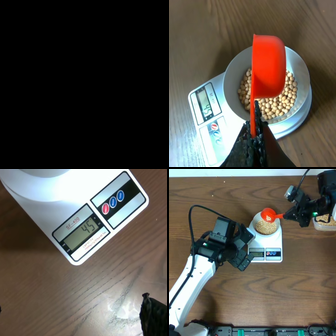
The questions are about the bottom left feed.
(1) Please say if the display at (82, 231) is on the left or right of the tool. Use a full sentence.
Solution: With respect to the fingers, the display at (82, 231) is located on the right.
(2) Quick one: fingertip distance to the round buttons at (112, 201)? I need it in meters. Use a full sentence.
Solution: The distance from the fingertips to the round buttons at (112, 201) is 0.174 m.
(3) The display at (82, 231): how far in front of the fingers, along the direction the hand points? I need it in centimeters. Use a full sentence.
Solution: To be level with the display at (82, 231), the gripper must still advance 13.7 cm.
